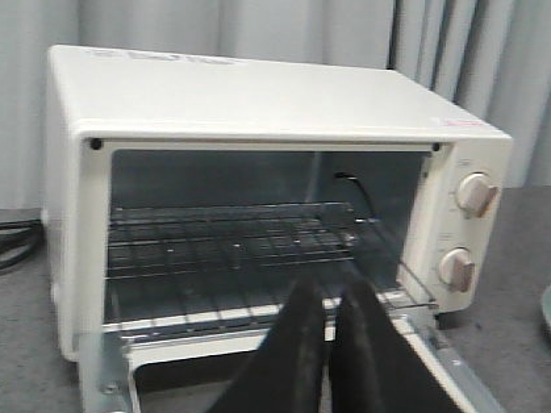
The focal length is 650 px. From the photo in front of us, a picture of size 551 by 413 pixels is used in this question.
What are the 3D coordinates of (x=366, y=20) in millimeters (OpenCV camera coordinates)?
(115, -237, 803)

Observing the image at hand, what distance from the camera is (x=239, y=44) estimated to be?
73.1 centimetres

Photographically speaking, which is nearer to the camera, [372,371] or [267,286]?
[372,371]

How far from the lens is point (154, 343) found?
489 mm

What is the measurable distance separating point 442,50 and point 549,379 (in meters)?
0.47

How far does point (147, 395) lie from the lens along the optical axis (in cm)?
49.9

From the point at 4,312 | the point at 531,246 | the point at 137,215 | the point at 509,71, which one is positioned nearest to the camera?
the point at 4,312

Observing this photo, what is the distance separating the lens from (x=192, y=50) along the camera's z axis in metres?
0.73

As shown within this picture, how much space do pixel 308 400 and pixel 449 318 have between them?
0.59 metres

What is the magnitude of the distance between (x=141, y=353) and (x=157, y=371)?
20 millimetres

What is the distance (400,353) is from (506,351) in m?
0.57

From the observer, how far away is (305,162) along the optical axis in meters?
0.70

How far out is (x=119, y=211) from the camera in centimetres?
64.3

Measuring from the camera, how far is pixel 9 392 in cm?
48.9

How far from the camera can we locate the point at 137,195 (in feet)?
2.13

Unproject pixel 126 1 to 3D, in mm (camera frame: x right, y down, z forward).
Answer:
(-156, -215, 681)

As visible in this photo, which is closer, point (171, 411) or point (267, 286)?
point (171, 411)

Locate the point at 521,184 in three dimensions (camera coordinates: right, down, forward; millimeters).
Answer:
(395, -34, 1018)

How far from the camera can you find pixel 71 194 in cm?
42.5

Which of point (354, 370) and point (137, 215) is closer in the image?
point (354, 370)

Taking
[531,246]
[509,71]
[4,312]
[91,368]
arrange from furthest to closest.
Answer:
[509,71] > [531,246] > [4,312] > [91,368]

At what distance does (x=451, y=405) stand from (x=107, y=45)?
0.69m

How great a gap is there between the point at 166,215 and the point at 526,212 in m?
0.53
